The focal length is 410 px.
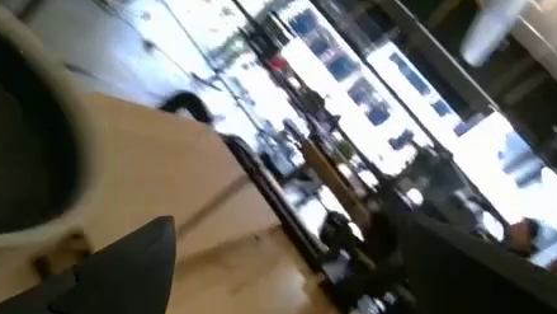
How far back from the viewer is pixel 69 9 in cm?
304.6

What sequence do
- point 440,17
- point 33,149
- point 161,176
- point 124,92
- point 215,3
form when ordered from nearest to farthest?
point 33,149
point 161,176
point 124,92
point 440,17
point 215,3

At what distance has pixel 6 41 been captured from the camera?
0.167 metres

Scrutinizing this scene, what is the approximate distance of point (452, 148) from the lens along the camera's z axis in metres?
3.361

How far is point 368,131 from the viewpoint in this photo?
3.437 meters

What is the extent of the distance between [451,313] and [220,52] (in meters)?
3.737

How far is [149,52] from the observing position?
3.656 meters

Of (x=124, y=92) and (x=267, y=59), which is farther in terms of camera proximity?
(x=267, y=59)

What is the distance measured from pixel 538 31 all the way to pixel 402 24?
976 millimetres

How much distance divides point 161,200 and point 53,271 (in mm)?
123

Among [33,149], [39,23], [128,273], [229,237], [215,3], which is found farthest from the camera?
[215,3]

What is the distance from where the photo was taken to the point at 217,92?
3.571m

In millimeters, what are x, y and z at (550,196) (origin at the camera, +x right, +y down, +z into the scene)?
(2043, 298, 3222)

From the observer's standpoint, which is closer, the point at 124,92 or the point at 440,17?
the point at 124,92

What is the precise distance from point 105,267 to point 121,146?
0.332 metres

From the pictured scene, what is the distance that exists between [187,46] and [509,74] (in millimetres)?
2665

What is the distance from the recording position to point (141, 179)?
37.1 cm

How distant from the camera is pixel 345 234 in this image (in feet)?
2.064

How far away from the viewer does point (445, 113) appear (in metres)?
3.387

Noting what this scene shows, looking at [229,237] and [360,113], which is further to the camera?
[360,113]

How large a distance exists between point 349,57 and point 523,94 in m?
1.369

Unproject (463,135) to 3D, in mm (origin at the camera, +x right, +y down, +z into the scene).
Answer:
(1461, -170, 3357)

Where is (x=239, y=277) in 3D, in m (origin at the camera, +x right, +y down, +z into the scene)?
(-0.050, 0.150, 0.507)
